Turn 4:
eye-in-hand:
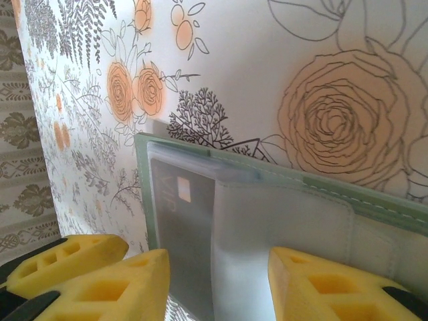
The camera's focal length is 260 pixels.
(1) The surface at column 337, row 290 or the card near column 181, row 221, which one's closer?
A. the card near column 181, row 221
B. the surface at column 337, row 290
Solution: B. the surface at column 337, row 290
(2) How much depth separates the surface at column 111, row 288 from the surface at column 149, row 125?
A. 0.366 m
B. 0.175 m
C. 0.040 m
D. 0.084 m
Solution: D. 0.084 m
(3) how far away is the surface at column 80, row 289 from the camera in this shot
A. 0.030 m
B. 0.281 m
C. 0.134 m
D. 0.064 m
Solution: D. 0.064 m
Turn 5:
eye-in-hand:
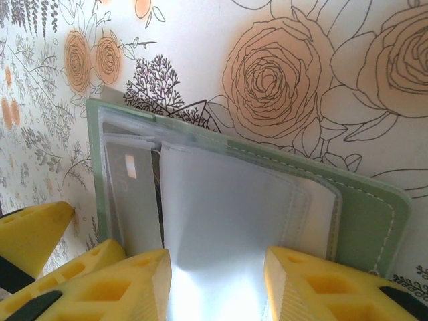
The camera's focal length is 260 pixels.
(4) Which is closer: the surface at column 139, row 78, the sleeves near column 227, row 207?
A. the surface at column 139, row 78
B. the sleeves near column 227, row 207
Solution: B. the sleeves near column 227, row 207
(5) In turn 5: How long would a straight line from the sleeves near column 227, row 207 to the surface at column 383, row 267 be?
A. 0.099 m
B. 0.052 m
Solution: B. 0.052 m
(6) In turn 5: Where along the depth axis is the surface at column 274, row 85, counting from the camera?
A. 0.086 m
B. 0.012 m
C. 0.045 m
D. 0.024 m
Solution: A. 0.086 m
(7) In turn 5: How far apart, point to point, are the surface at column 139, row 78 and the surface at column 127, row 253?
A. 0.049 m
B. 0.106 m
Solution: B. 0.106 m
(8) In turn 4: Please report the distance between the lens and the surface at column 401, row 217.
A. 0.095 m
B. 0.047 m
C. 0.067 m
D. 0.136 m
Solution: C. 0.067 m
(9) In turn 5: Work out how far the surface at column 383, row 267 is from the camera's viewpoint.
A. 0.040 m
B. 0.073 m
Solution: B. 0.073 m
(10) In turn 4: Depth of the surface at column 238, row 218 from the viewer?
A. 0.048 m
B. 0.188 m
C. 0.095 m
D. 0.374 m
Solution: C. 0.095 m
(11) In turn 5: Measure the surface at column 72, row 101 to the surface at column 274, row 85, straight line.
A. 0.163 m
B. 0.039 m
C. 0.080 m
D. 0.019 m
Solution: A. 0.163 m
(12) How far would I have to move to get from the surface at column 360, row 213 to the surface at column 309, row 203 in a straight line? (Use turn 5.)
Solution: 0.014 m
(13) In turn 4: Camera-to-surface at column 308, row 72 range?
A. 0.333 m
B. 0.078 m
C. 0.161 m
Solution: B. 0.078 m
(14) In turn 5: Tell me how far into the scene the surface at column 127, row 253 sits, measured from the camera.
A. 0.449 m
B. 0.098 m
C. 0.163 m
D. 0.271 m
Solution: C. 0.163 m
